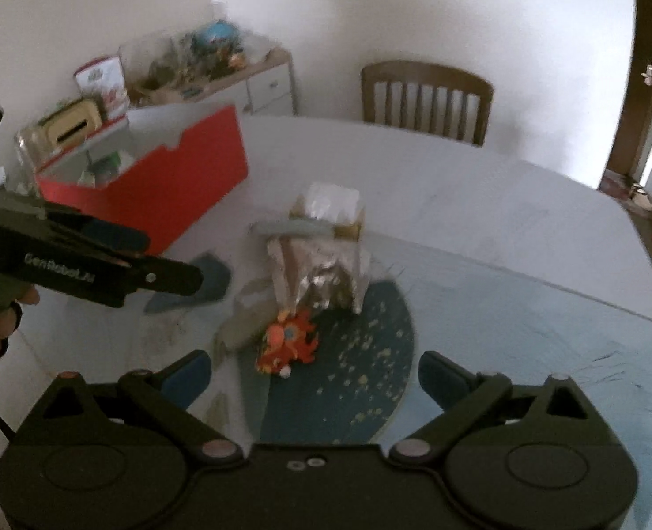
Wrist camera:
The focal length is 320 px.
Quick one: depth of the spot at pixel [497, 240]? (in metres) 0.32 m
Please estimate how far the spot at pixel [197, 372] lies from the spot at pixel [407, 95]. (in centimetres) 115 cm
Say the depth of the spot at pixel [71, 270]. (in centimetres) 11 cm
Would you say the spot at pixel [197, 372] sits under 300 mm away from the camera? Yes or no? Yes
